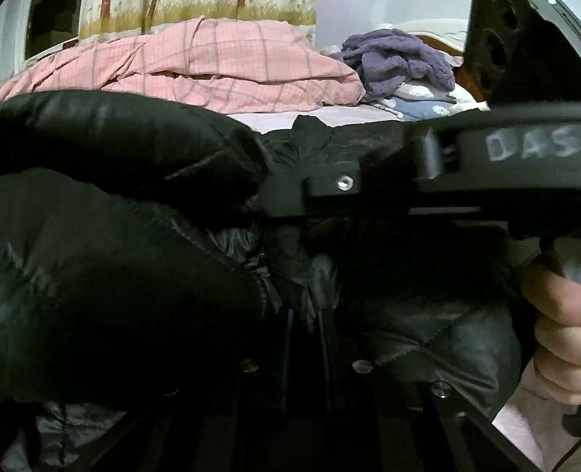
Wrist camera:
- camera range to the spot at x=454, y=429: 0.041m
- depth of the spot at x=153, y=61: 0.462m
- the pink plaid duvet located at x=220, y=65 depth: 0.498m
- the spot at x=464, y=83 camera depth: 0.764m
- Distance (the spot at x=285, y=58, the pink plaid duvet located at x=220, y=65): 0.157m
